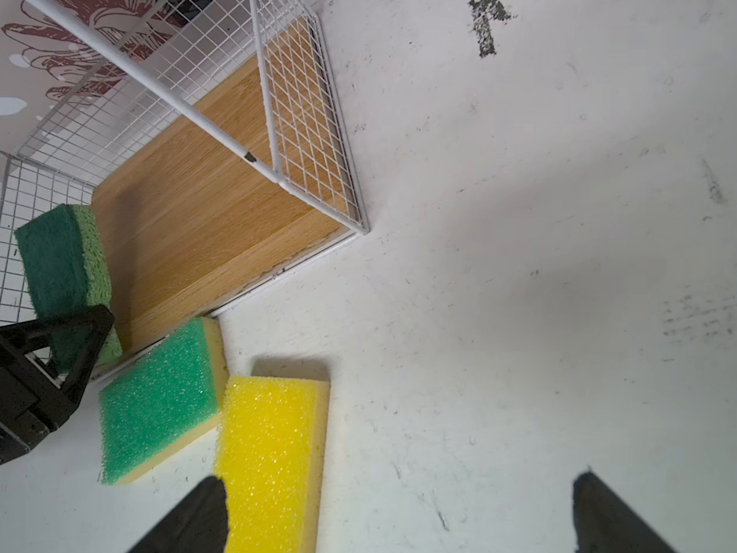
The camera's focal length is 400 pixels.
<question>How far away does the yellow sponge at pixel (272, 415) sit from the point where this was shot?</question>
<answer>It's about 23.6 cm away.</answer>
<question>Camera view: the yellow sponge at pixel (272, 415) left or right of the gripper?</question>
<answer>I'm going with left.</answer>
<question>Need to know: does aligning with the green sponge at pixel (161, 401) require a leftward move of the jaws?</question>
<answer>Yes</answer>
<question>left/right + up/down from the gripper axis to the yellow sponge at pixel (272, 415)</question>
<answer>Move 7.3 cm to the left and 9.3 cm down.</answer>
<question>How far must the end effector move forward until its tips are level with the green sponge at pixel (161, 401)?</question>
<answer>I'd say 15.2 cm.</answer>
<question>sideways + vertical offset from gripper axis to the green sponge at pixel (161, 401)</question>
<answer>The in-plane displacement from the gripper axis to the green sponge at pixel (161, 401) amounts to 16.6 cm to the left and 11.9 cm down.</answer>
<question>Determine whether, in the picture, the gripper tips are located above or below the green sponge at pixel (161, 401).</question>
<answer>In the picture, the gripper tips are below the green sponge at pixel (161, 401).</answer>
